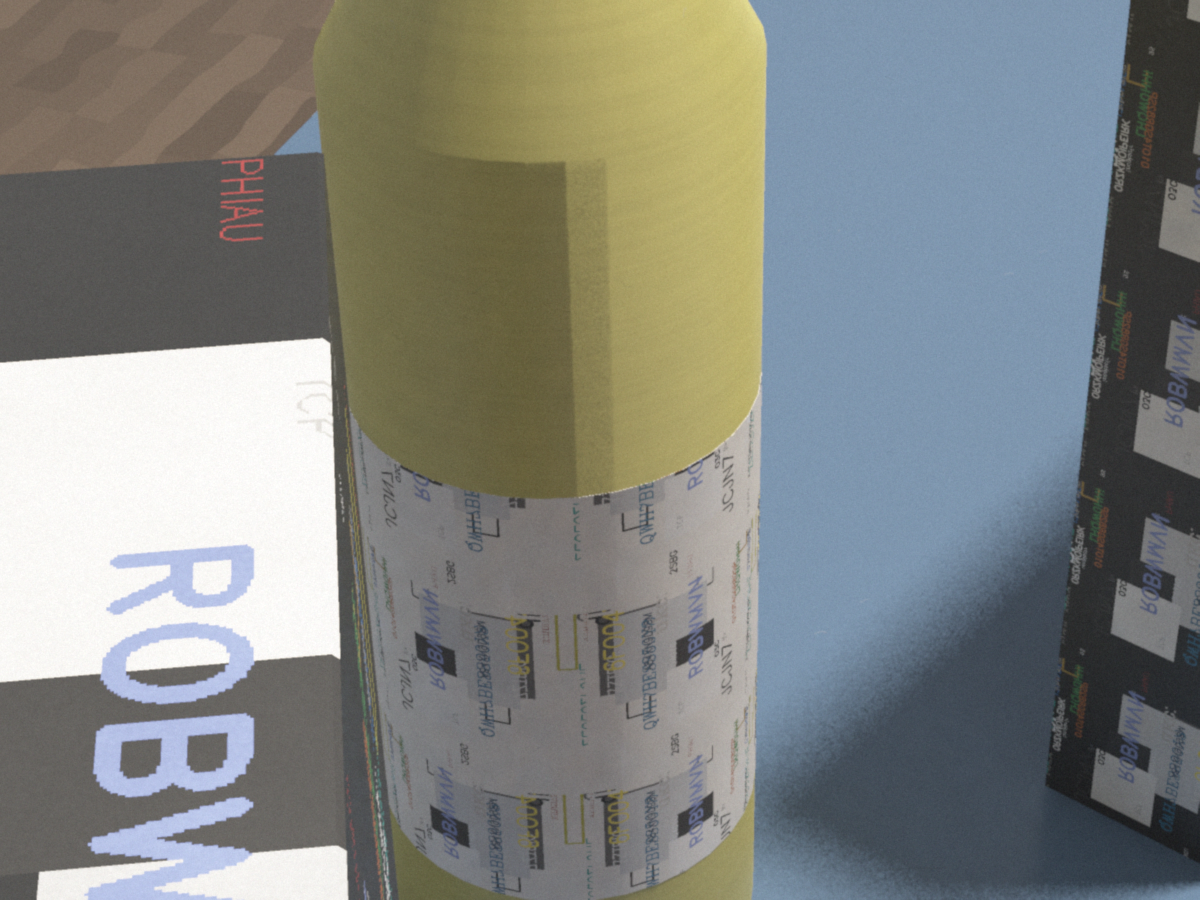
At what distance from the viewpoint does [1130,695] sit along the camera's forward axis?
63.5 centimetres

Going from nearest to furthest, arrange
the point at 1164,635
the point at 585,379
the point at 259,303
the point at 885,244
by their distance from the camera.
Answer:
the point at 259,303, the point at 585,379, the point at 1164,635, the point at 885,244

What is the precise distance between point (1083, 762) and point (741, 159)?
0.744ft

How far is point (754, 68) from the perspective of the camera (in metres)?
0.497

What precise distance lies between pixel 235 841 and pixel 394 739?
0.344m

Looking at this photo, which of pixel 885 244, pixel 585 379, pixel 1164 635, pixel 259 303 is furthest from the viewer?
pixel 885 244

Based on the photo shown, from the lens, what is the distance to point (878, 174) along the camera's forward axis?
3.000 feet

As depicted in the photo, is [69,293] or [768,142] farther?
[768,142]

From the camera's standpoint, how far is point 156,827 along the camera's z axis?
0.250 m

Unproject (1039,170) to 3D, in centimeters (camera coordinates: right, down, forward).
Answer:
(15.3, -9.7, 91.4)

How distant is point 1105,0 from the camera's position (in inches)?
39.90

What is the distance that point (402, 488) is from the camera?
0.535 m

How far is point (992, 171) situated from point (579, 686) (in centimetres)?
41.6

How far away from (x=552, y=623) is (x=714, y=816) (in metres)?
0.081

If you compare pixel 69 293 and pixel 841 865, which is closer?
pixel 69 293

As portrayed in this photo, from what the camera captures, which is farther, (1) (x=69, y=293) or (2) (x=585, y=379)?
(2) (x=585, y=379)

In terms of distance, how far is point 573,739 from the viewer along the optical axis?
0.560 meters

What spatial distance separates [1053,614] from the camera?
725mm

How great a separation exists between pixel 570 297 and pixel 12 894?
263 mm

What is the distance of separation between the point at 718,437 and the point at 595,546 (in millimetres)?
33

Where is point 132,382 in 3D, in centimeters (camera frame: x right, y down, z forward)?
(-5.5, -0.8, 30.9)

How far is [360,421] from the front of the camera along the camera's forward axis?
1.770 ft

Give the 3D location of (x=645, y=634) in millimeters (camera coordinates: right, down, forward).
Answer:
(9, 39, 547)
